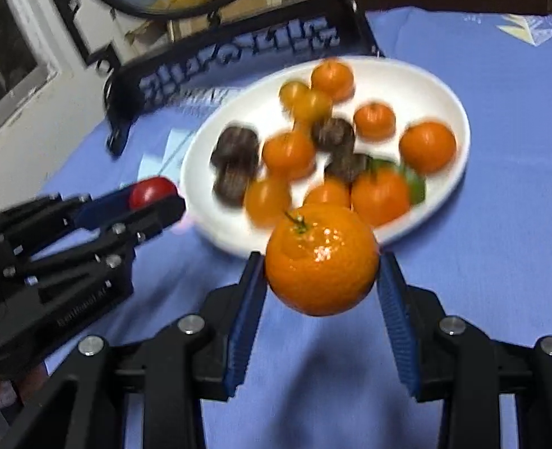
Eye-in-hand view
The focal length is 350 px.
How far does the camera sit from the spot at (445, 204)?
9.4 in

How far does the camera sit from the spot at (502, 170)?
9.3 in

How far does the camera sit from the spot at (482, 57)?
12.9 in

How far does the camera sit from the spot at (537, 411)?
1.9 in

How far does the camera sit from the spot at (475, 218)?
8.8 in

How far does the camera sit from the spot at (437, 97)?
10.7 in

